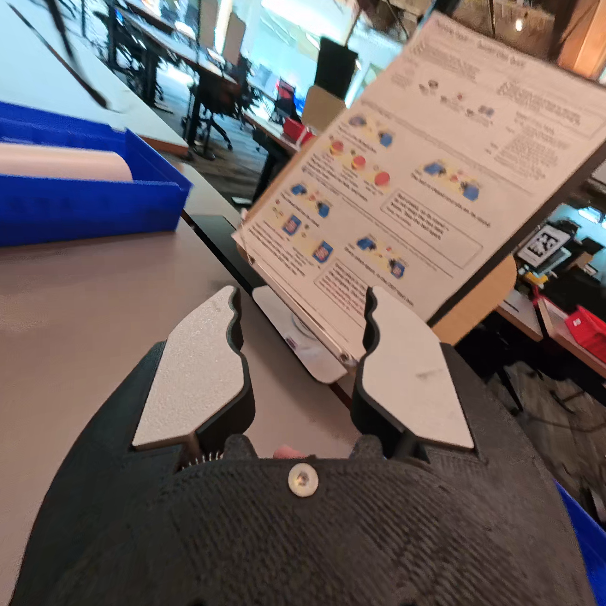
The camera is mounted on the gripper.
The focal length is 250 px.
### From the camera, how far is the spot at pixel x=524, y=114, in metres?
0.314 m

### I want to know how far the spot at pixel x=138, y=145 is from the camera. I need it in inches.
19.9 in

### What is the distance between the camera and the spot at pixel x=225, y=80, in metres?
2.751 m

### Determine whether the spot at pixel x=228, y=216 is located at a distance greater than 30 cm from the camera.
Yes

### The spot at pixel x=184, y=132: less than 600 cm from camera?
Yes

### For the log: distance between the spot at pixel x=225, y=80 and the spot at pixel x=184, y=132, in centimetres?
74.6 cm

